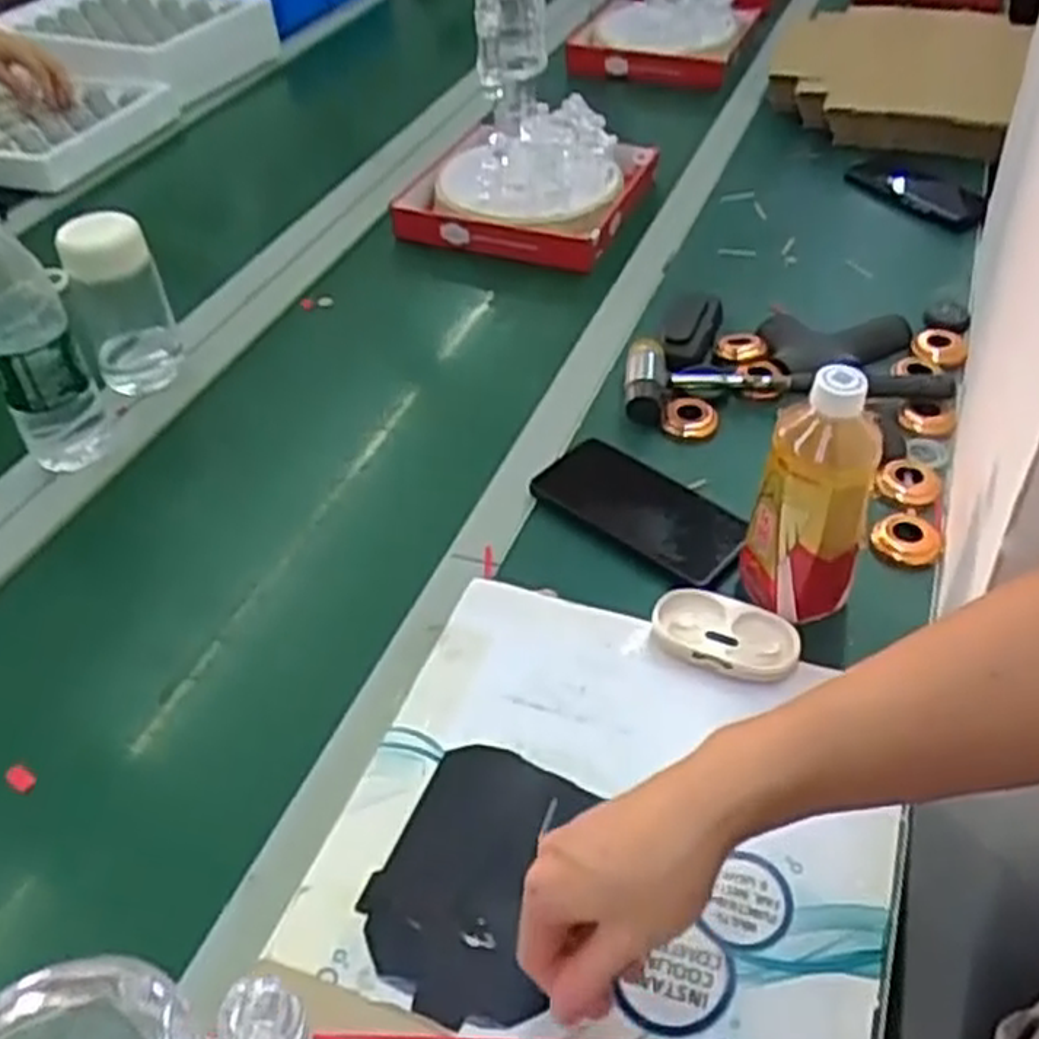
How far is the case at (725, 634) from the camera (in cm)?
67.7
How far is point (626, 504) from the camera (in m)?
0.776
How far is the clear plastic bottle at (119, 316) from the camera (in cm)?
90.8
